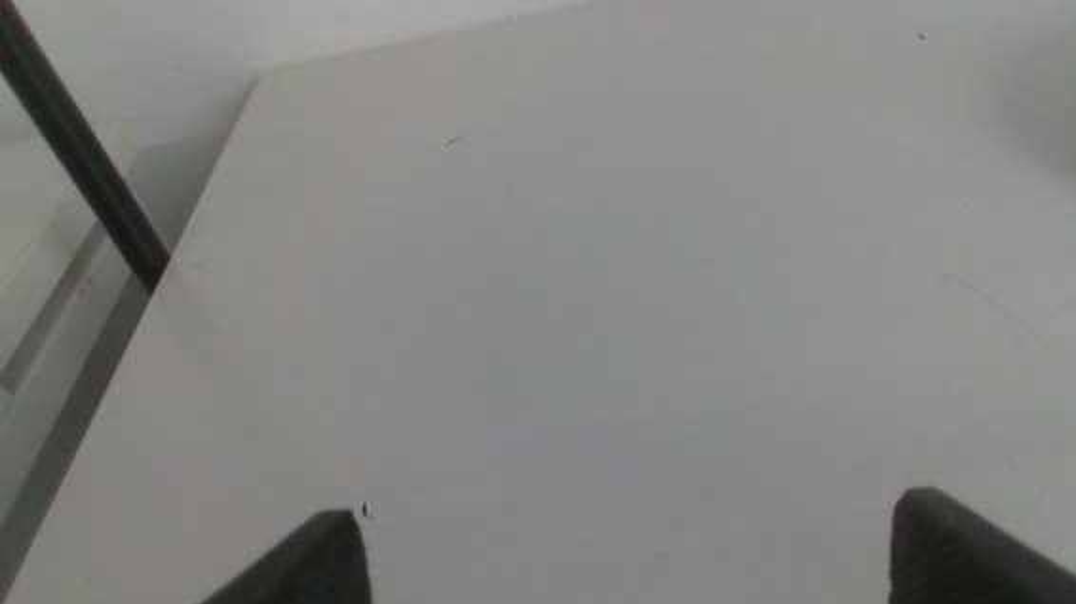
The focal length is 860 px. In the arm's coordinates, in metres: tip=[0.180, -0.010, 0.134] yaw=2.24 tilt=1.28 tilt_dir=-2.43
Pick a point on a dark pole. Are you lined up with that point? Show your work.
Dark pole: at (78, 154)
Going straight down, the gripper lands: below the picture
Error right in the picture ≈ -0.242 m
Error up in the picture ≈ 0.278 m
Picture right, in the arm's axes = (cos(yaw), sin(yaw)) = (cos(2.24), sin(2.24)) = (-0.620, 0.784)
Picture up, in the arm's axes = (-sin(yaw), cos(yaw)) = (-0.784, -0.620)
Move = error right × picture right + error up × picture up = -0.242 × (-0.620, 0.784) + 0.278 × (-0.784, -0.620) = (-0.068, -0.362) m
Goal = tip + move = (0.180, -0.010) + (-0.068, -0.362) = (0.112, -0.372) m
Distance to move = √((-0.068)² + (-0.362)²) = 0.368 m
Lined up (within 0.02 m)? 0.368 ≥ 0.02, so no
